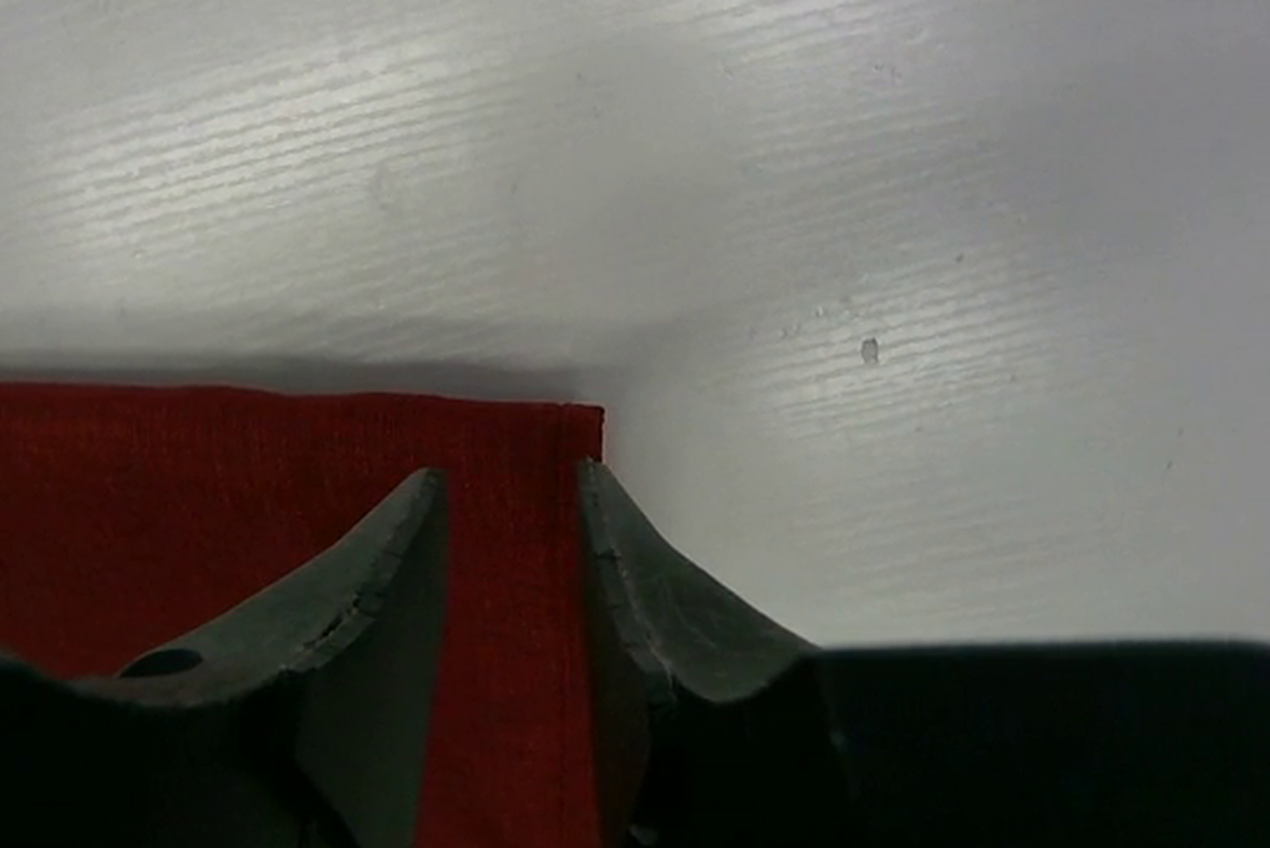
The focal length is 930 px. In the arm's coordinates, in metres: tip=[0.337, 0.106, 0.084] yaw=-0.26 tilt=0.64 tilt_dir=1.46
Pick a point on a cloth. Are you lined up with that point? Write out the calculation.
Cloth: pixel (61, 526)
Spot straight below the gripper: (544, 403)
Error right in the picture ≈ -0.118 m
Error up in the picture ≈ -0.034 m
Picture right, in the arm's axes = (cos(yaw), sin(yaw)) = (cos(-0.26), sin(-0.26)) = (0.966, -0.257)
Picture up, in the arm's axes = (-sin(yaw), cos(yaw)) = (0.257, 0.966)
Move = error right × picture right + error up × picture up = -0.118 × (0.966, -0.257) + (-0.034) × (0.257, 0.966) = (-0.123, -0.003) m
Target = tip + move = (0.337, 0.106) + (-0.123, -0.003) = (0.214, 0.103) m
Distance to move = √((-0.123)² + (-0.003)²) = 0.123 m
Lined up (within 0.02 m)? 0.123 ≥ 0.02, so no
